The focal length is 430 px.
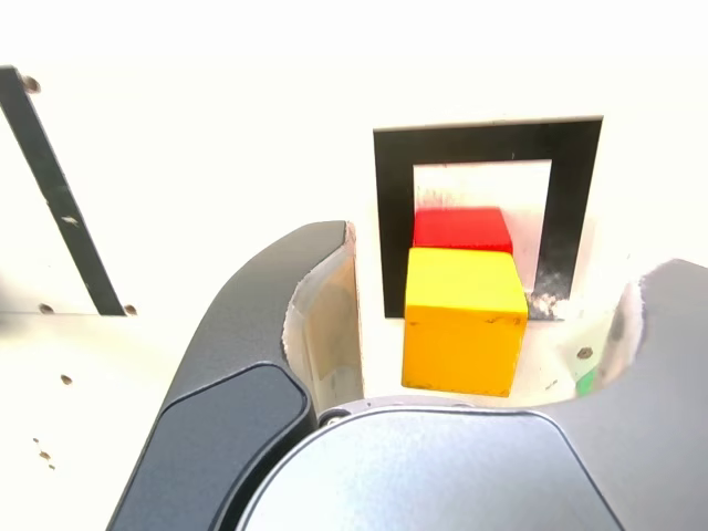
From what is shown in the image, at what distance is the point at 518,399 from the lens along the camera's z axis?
0.266 m

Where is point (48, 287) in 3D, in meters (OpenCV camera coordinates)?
(-0.197, 0.014, 0.278)

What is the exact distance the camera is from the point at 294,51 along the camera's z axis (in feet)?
0.612

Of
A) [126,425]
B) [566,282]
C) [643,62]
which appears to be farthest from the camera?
[126,425]

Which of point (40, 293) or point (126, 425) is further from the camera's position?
point (126, 425)

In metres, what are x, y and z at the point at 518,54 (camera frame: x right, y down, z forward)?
(0.068, -0.086, 0.174)

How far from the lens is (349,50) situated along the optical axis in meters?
0.183

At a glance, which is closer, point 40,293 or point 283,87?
point 283,87

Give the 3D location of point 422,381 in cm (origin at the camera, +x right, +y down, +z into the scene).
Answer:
(2.7, 4.3, 16.1)

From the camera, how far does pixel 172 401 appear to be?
0.070 m

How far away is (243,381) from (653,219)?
206 mm

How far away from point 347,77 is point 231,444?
0.548 feet

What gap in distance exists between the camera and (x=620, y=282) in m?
0.216

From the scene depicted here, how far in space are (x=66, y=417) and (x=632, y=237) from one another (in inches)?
16.40

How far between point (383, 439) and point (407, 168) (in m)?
0.164

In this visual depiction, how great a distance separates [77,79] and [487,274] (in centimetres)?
21.1

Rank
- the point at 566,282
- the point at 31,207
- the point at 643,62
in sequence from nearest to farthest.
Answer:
the point at 643,62
the point at 566,282
the point at 31,207

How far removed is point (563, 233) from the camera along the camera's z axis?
20.8 cm

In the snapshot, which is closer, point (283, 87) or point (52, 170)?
point (283, 87)

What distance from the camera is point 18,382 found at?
0.334 metres

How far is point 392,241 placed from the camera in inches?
8.83

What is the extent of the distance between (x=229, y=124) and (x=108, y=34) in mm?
65

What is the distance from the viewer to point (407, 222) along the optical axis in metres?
0.218
